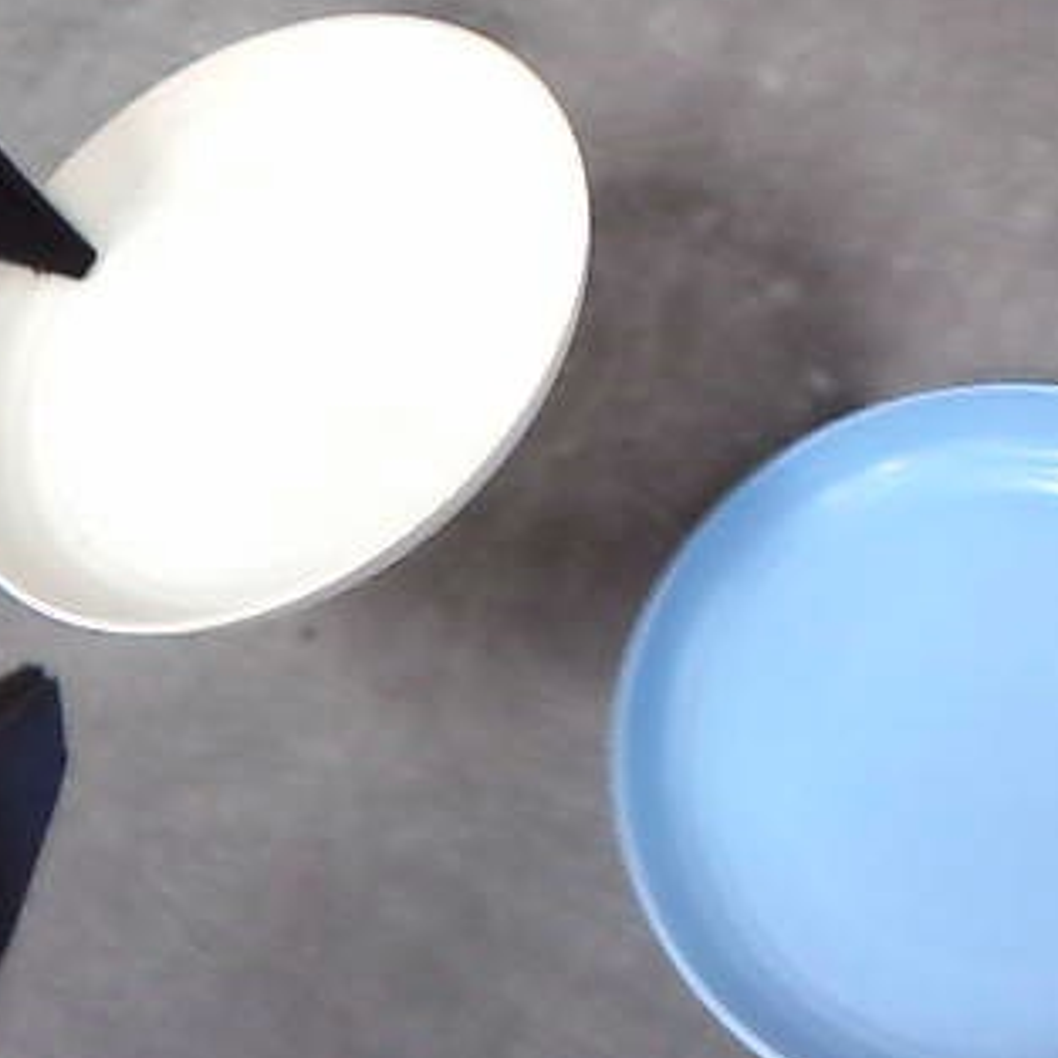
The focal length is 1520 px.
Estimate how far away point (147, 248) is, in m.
0.47
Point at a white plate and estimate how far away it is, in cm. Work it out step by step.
Location: (312, 336)
Edges: (8, 589), (529, 68)
Apparent size = sqrt((529 - 8)**2 + (589 - 68)**2) = 737 px
Real size ~ 19.3 cm
Distance = focal length * real size / apparent size = 1520 * 19.3 / 737 = 39.8 cm
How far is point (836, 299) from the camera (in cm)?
50.7
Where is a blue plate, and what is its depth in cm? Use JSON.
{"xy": [907, 816], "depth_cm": 39.8}
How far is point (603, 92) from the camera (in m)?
0.60
